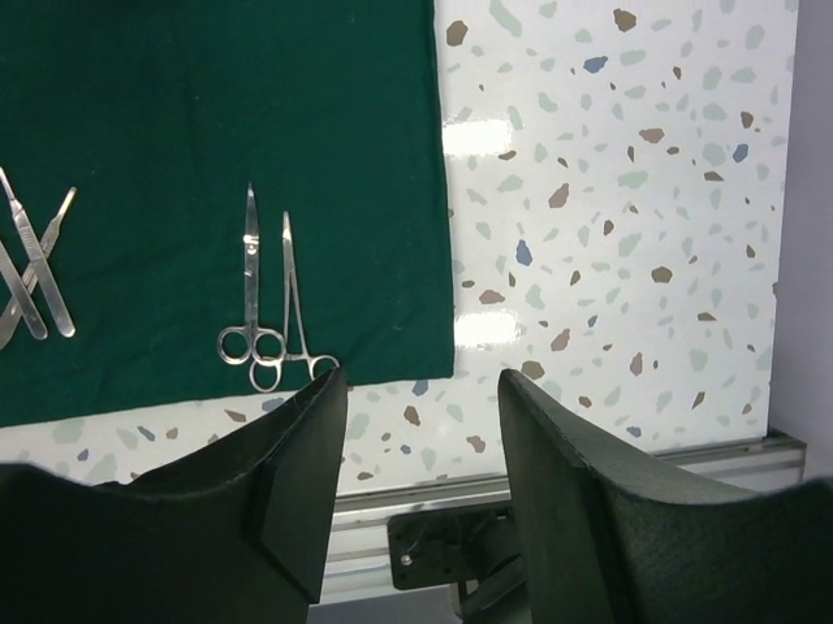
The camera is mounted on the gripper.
Gripper needs to go left or right to reach the silver scissors at (x=250, y=330)? Answer: Left
Relative to the hand, does the slim silver instrument at (x=9, y=319) fall on the left or right? Answer: Left
How far must you still advance to be level with the silver scissors at (x=250, y=330)? Answer: Around 16.5 cm
Along the approach direction, how far must the gripper still advance to reach the slim silver instrument at (x=9, y=319)? Answer: Around 15.7 cm
